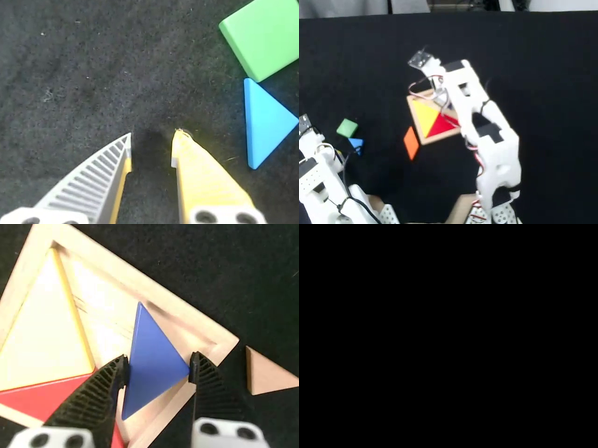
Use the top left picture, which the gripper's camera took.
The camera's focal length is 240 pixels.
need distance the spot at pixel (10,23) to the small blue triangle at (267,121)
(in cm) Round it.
~14 cm
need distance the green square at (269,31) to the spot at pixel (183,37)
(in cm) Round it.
~4 cm
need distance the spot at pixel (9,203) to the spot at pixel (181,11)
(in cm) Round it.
~15 cm
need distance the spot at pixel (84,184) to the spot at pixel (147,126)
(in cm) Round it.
~5 cm
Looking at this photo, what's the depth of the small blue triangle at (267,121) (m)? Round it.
~0.12 m
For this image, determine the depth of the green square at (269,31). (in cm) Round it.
~11 cm
